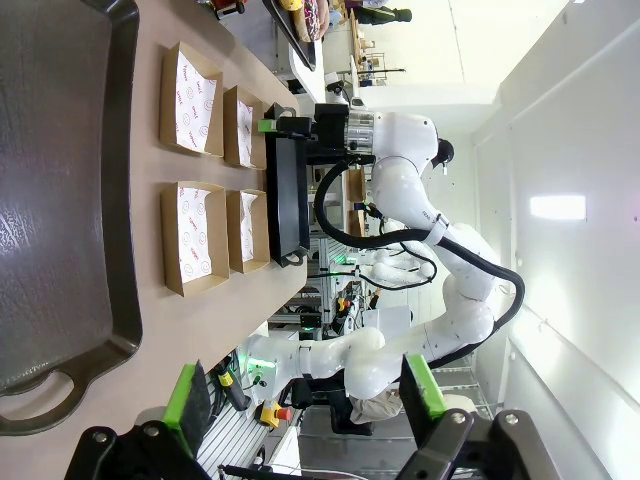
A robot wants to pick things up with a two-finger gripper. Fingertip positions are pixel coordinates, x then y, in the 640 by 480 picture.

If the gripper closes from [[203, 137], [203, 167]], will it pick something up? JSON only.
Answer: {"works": true}

